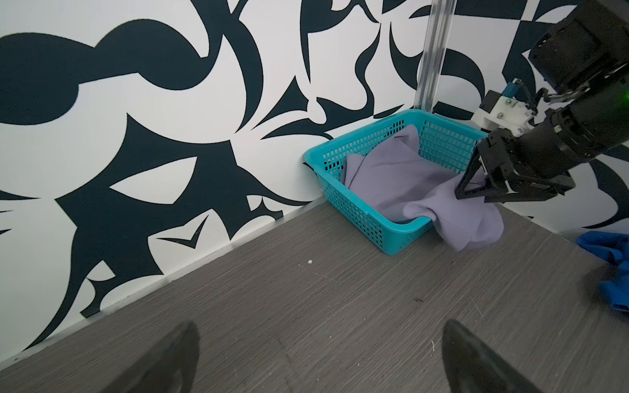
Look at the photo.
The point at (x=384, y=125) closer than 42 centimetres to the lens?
no
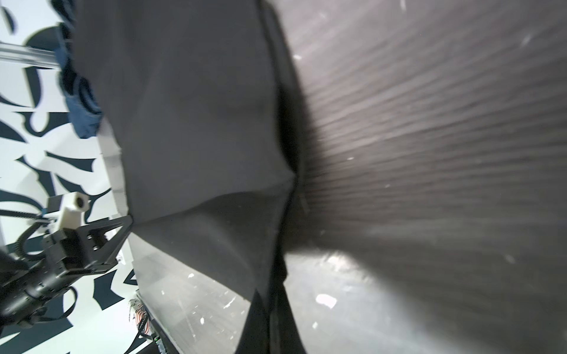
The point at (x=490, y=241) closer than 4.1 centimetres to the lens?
no
